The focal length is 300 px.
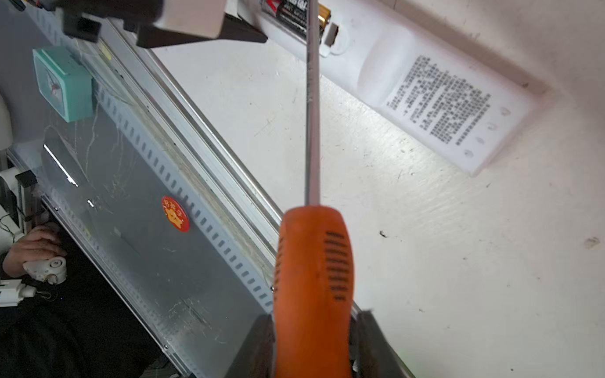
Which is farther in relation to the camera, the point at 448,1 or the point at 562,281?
the point at 562,281

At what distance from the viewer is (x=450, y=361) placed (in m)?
0.26

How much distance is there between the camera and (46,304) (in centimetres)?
78.3

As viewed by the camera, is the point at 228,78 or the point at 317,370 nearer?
the point at 317,370

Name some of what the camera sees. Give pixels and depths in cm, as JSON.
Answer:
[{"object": "orange-handled screwdriver", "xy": [314, 263], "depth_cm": 7.3}]

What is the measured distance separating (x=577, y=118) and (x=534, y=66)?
0.03 m

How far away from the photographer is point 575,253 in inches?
6.57

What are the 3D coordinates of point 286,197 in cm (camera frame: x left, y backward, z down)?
(1.4, -27.3, 0.6)

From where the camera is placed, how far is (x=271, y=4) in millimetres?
173

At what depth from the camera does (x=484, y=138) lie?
0.15 m

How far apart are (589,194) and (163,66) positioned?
1.098ft

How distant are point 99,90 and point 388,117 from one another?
0.35 metres

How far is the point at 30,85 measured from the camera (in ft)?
1.47

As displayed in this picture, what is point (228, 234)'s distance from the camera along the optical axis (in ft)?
1.12

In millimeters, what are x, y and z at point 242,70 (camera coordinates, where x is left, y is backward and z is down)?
(48, -233, -90)

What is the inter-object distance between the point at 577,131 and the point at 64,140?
60.6 centimetres

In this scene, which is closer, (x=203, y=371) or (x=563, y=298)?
(x=563, y=298)

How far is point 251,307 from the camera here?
1.288ft
